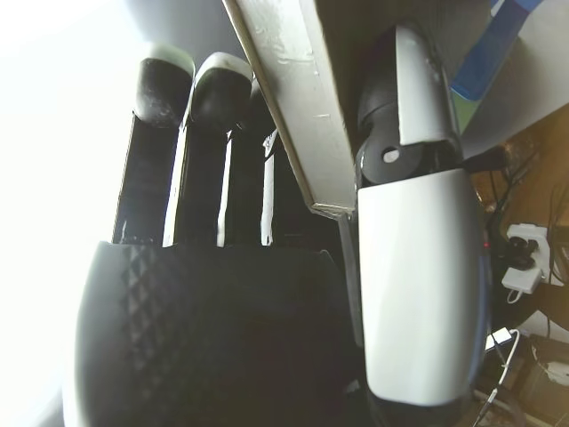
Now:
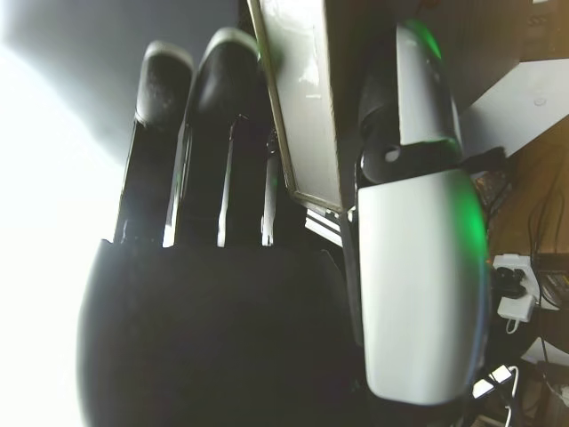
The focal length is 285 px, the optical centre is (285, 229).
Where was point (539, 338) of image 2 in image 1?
[538, 311]
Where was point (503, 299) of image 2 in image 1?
[510, 270]
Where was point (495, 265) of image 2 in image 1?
[509, 234]
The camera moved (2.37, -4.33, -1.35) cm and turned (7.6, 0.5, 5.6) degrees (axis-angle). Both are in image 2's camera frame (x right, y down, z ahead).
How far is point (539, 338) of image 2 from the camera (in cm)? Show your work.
In image 1: (538, 311)
Lens distortion: too large to triangulate
Estimated depth ~ 75.6 cm
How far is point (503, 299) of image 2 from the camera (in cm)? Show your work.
In image 1: (510, 270)
Lens distortion: too large to triangulate
Estimated depth ~ 77.9 cm
